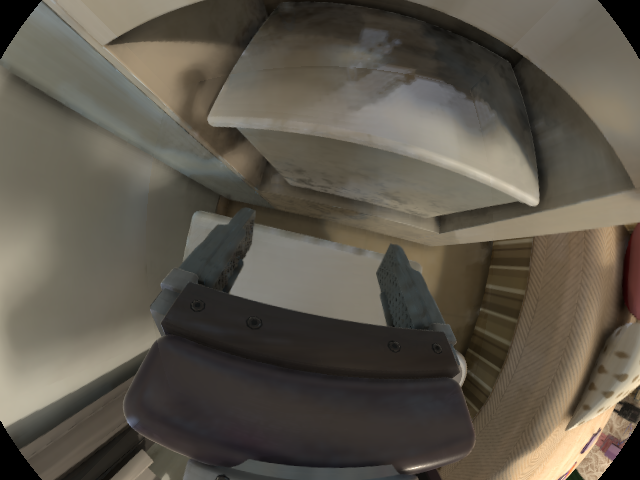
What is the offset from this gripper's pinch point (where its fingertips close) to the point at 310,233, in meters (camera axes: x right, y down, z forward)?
(-0.035, -0.026, 0.654)

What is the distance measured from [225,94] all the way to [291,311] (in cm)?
26.5

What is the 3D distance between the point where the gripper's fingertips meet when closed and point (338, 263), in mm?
141

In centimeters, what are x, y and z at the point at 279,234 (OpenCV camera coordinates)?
(-5.5, -0.7, 29.6)

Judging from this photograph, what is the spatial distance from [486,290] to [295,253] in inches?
31.98

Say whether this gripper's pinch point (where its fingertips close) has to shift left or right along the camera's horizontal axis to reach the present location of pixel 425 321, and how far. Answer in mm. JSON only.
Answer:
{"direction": "right", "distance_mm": 48}

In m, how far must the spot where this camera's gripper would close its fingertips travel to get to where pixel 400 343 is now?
0.099

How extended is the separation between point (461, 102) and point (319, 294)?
0.313 metres

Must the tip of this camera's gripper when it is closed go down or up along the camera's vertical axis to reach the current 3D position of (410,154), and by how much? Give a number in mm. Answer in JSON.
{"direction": "up", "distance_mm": 91}

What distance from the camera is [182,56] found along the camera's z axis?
0.531ft

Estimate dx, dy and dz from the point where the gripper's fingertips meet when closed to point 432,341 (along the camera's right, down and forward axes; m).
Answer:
(0.040, 0.033, -0.088)

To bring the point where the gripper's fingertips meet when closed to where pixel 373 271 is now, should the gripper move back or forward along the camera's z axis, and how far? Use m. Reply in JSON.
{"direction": "forward", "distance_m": 0.133}

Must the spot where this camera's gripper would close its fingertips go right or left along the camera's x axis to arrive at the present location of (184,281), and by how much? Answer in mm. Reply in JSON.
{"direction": "left", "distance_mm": 51}

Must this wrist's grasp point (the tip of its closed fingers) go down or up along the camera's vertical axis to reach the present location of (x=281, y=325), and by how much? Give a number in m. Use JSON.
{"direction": "down", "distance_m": 0.022}

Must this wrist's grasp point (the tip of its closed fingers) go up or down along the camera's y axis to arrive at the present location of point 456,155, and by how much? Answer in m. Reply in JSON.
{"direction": "up", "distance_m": 0.093}

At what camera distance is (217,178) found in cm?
50.6

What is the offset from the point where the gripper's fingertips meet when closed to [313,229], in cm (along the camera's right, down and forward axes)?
(-2.4, -4.1, 65.5)

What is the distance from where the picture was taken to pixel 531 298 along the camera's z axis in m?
0.435

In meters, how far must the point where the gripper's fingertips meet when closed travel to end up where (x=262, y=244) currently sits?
0.162

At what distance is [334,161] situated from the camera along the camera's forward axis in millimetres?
311
